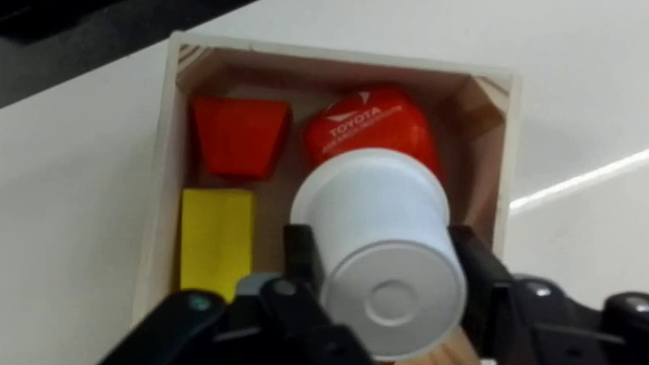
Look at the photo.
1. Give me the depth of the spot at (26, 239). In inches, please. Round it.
10 in.
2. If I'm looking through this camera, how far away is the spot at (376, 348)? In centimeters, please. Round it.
15 cm.
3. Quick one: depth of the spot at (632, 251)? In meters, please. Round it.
0.27 m.
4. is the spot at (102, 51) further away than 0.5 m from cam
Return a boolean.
False
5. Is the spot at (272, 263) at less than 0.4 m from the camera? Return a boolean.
True
